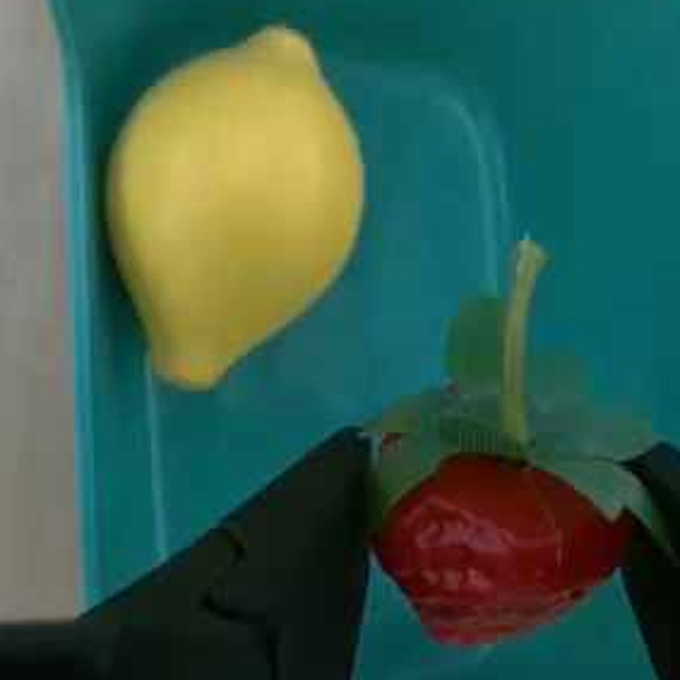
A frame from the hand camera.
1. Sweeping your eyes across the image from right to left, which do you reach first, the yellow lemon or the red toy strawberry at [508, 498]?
The red toy strawberry.
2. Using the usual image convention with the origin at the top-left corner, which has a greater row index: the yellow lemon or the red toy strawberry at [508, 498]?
The red toy strawberry.
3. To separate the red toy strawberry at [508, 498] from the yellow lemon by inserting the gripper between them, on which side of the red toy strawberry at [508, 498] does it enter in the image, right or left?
Left.
